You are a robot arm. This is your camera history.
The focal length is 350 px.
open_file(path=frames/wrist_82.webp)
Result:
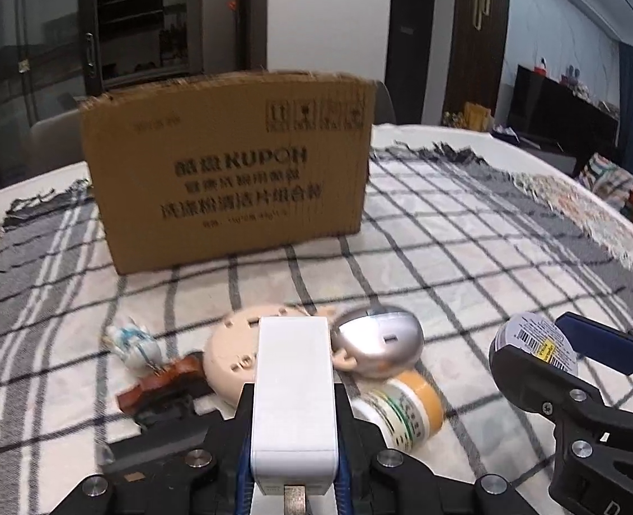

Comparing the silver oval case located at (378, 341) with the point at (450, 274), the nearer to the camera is the silver oval case located at (378, 341).
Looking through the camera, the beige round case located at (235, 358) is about 173 mm away.
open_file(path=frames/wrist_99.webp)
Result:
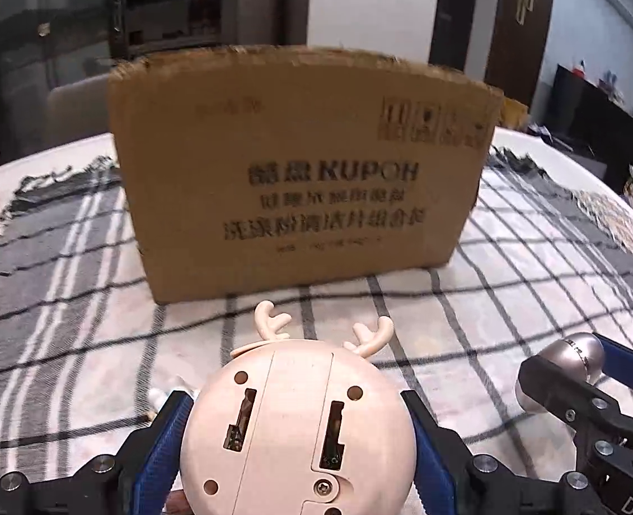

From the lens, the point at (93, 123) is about 515 mm away.
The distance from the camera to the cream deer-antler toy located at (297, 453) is 78 mm.
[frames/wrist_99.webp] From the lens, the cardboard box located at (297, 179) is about 184 mm away.
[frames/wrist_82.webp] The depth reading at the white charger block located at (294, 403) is 86 mm.
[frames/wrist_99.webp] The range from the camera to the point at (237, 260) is 208 mm.
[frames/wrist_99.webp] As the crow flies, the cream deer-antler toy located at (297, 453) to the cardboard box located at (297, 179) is 141 mm.
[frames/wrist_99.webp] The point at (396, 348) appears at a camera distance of 210 mm.
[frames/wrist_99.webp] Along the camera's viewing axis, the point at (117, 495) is 56 mm out.
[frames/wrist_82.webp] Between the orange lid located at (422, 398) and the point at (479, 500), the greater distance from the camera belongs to the orange lid located at (422, 398).
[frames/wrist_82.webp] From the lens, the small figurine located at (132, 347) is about 181 mm away.
